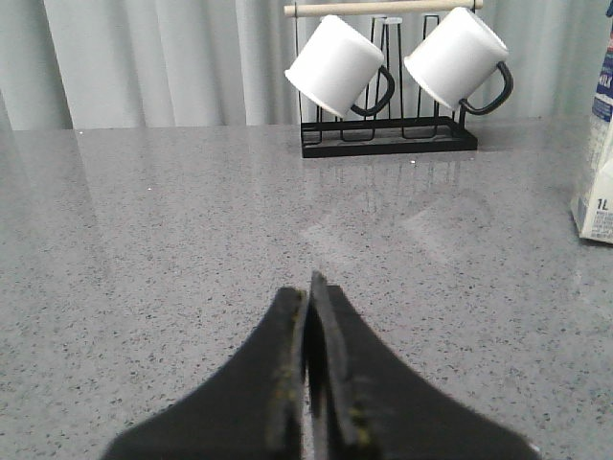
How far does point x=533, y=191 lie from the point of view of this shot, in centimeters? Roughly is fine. Roughly 48 centimeters
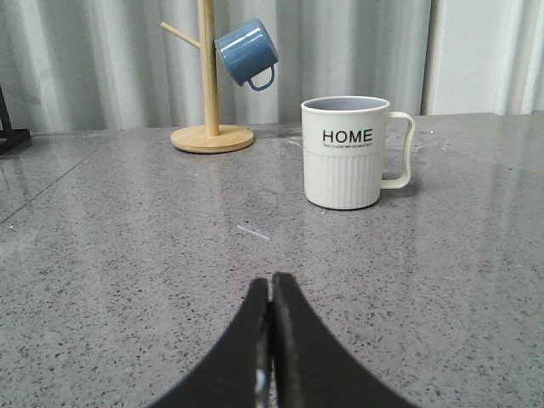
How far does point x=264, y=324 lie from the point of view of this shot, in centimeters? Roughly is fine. Roughly 9 centimeters
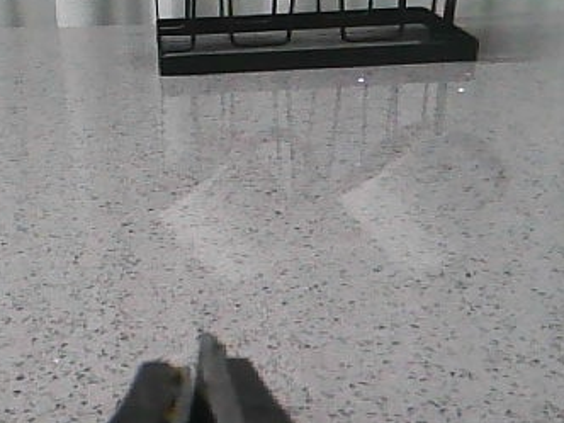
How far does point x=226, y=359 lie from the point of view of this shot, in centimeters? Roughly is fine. Roughly 12 centimeters
